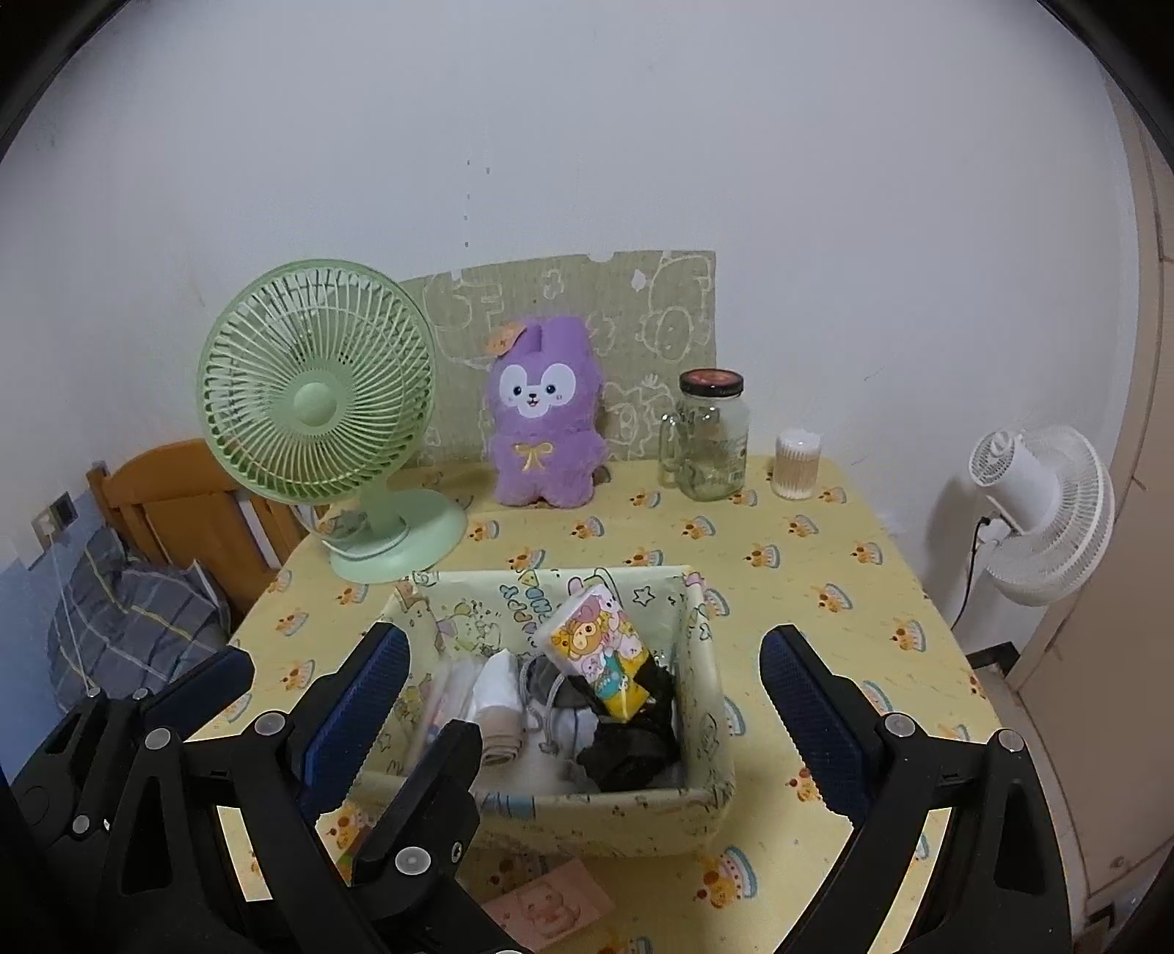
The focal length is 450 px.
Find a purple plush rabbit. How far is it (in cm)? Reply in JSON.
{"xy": [544, 419], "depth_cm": 48.4}
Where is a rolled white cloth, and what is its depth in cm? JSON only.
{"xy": [500, 698], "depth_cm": 25.3}
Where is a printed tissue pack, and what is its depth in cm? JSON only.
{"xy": [602, 646], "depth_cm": 23.9}
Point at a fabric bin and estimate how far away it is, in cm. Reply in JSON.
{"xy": [705, 800], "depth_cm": 14.5}
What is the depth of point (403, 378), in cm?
33.7
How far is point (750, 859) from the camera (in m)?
0.183
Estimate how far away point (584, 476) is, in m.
0.511
